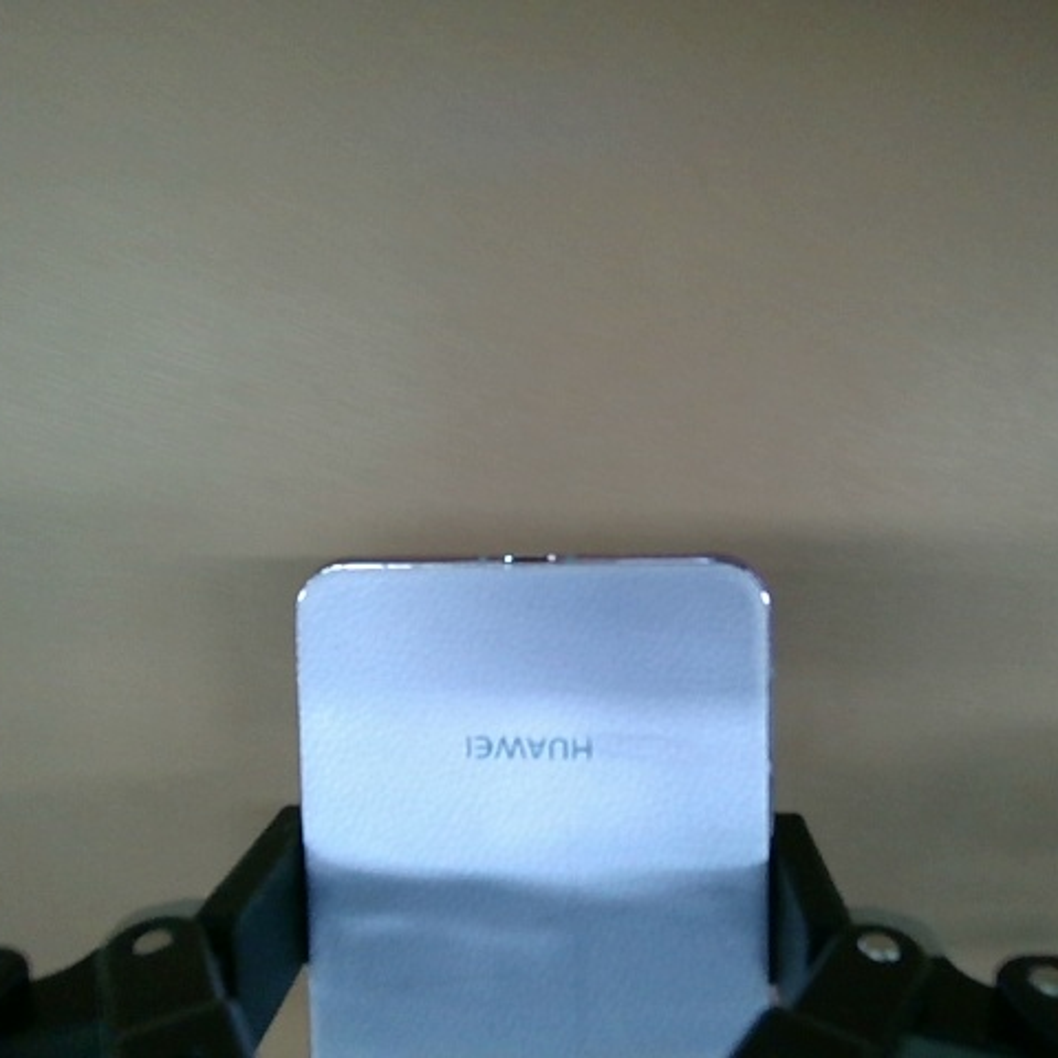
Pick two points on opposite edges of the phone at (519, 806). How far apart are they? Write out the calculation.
Real span ~ 7.4 cm
Opposite edges: (303, 806), (770, 806)
Apparent span = 770 - 303 = 467 px
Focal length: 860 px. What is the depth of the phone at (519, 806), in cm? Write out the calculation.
Depth = focal length * real span / apparent span = 860 * 7.4 / 467 = 13.6 cm
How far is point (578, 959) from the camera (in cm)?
13.4
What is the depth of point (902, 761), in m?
0.195
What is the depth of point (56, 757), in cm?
17.7
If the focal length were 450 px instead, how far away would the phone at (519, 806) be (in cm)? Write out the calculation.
Depth = focal length * real span / apparent span = 450 * 7.4 / 467 = 7.1 cm
